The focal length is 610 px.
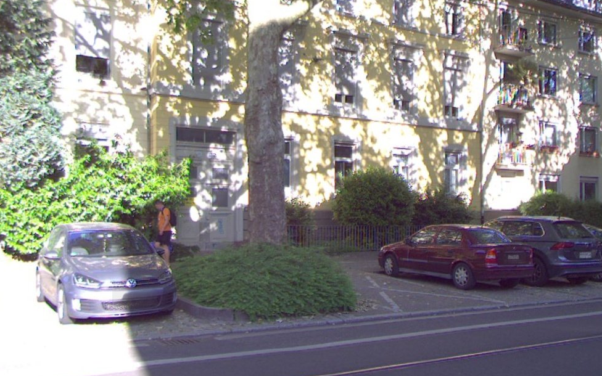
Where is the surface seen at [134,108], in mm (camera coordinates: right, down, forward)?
(-5772, -2640, 21180)

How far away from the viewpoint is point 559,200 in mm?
28006

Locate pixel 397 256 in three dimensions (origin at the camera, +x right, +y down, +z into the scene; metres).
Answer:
(2.49, 1.70, 15.59)

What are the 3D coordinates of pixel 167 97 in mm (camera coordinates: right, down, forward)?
(-4613, -3023, 21106)

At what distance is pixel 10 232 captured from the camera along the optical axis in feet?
52.0

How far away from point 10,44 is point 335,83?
1343 cm

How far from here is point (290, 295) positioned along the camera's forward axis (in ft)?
33.0

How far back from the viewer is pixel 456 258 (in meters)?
13.8

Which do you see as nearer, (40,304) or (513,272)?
(40,304)

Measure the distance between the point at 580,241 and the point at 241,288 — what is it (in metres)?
8.79

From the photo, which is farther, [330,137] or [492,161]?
[492,161]

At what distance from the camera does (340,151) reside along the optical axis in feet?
91.3

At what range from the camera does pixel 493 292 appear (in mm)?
12671

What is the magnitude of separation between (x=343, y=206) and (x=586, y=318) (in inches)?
527

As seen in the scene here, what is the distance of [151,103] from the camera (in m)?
20.9

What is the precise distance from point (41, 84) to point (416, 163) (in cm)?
1693

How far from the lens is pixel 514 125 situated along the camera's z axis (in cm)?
3108

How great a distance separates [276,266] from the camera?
10419mm

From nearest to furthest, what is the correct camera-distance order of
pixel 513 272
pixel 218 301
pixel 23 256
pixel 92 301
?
pixel 92 301, pixel 218 301, pixel 513 272, pixel 23 256

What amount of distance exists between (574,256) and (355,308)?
6.72 m

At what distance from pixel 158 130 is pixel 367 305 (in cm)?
1251

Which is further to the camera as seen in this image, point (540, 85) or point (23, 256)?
point (540, 85)

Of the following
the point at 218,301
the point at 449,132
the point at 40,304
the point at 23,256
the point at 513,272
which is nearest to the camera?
the point at 218,301
